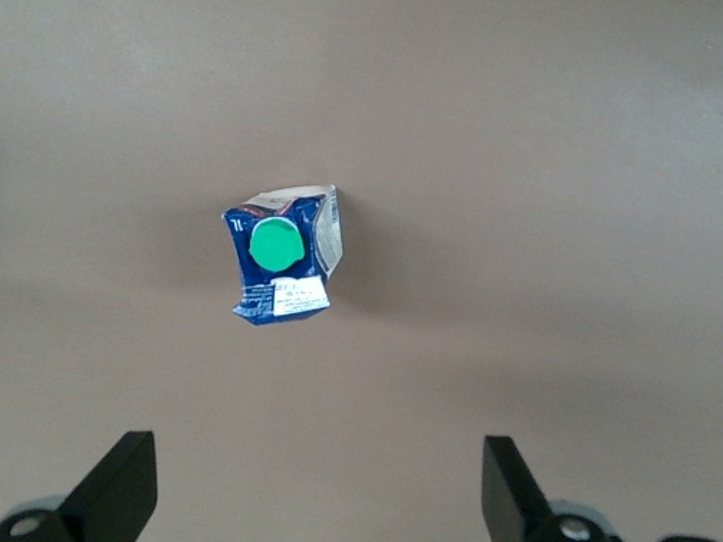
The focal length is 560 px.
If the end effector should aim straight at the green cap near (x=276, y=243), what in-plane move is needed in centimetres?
4.1 cm left and 4.0 cm up

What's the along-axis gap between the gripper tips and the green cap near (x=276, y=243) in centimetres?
19.2 cm

